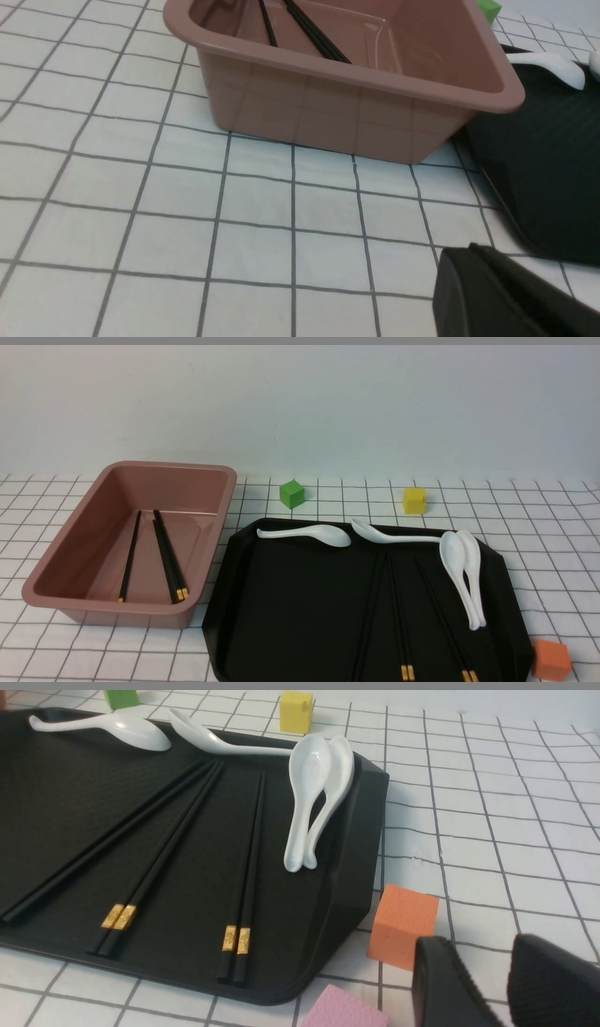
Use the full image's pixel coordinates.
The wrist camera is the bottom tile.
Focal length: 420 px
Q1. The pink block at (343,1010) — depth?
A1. About 222 millimeters

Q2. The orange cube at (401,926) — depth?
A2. About 259 millimeters

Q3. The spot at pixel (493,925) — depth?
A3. About 316 millimeters

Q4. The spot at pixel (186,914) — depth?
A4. About 310 millimeters

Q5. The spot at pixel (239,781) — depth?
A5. About 447 millimeters

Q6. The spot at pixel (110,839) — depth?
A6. About 371 millimeters

